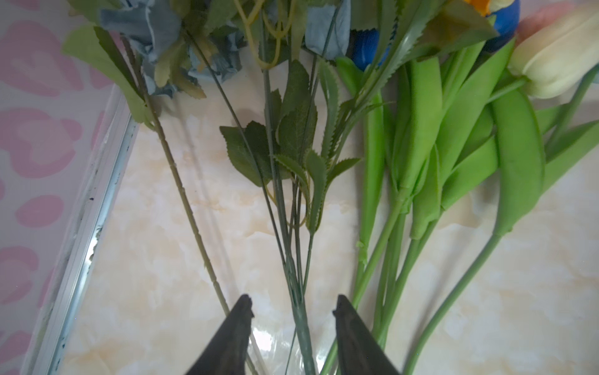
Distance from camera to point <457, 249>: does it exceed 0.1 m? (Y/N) Y.
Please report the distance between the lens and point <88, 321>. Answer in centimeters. 18.4
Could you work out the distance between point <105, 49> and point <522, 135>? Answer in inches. 10.6
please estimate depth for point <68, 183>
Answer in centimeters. 22.6
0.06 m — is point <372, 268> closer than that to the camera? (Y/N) N.
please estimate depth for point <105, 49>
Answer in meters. 0.138
